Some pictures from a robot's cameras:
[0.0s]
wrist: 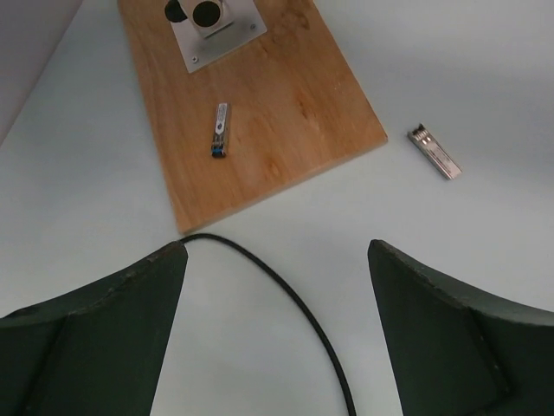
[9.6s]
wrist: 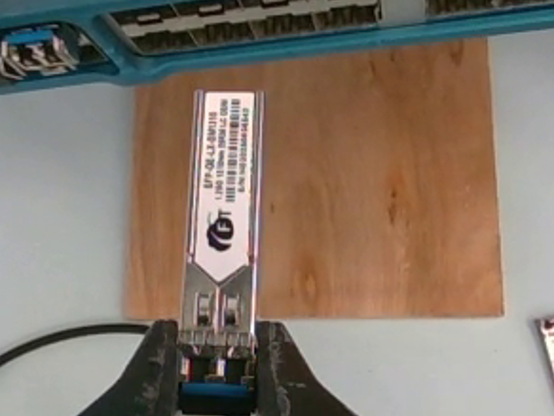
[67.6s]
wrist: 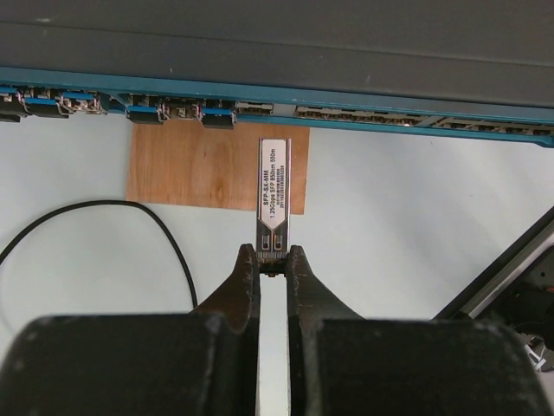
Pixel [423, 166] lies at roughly 46.0 centimeters from the camera.
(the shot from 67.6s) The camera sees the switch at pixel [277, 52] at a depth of 12.6 centimeters.
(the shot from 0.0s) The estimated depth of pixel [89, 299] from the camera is 8.6 centimeters.
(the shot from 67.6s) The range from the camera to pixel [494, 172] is 47.2 centimeters.
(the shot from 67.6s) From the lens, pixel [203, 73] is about 12.5 centimeters away.
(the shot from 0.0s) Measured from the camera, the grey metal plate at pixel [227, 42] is 37.6 centimeters away.
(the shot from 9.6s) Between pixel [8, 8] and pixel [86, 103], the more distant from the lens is pixel [86, 103].
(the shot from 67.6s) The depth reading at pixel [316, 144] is 44.5 centimeters.
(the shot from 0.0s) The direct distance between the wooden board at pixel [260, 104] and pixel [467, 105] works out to 19.7 centimeters.
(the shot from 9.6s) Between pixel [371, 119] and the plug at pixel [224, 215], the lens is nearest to the plug at pixel [224, 215].
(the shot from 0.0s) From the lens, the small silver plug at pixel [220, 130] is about 34.4 centimeters away.
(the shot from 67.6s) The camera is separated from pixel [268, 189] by 13.6 centimeters.
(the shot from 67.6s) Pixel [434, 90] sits 13.0 centimeters from the camera.
